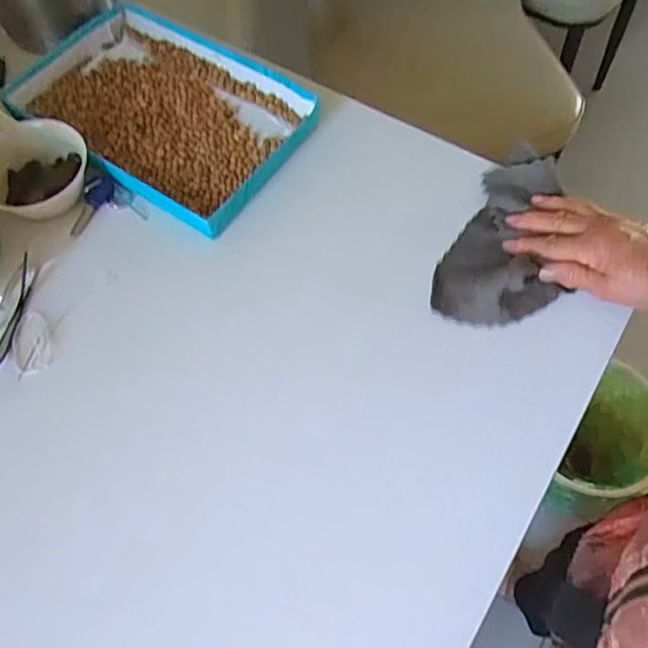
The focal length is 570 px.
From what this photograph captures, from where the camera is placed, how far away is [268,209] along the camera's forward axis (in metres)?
0.575

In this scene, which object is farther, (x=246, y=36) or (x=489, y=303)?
(x=246, y=36)

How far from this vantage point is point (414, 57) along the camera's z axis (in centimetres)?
107.9

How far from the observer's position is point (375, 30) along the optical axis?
1.037 metres

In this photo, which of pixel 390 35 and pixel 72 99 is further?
pixel 390 35

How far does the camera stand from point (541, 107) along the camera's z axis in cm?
109.2

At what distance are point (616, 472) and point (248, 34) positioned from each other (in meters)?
1.100

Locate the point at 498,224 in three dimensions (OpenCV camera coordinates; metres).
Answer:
(0.168, -0.095, 0.546)

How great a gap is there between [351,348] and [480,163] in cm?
23.1

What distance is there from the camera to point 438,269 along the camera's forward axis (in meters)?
0.524

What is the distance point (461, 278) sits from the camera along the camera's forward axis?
51.4cm

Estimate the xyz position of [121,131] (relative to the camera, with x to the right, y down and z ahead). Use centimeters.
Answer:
(-20.6, -19.6, 58.8)

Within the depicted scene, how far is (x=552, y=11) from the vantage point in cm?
111.4

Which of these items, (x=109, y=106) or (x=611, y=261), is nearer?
(x=611, y=261)

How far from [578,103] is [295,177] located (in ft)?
2.222

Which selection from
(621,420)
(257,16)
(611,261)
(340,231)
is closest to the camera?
(611,261)

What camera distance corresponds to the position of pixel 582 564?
14.43 inches

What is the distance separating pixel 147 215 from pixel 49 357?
16.6 cm

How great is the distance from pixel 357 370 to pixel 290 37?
818 millimetres

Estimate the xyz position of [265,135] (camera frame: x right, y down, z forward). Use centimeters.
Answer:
(-5.9, -19.2, 59.0)

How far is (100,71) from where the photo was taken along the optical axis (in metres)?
0.619

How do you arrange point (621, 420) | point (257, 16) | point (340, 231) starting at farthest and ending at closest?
point (257, 16) → point (621, 420) → point (340, 231)

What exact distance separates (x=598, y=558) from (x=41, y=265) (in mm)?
514
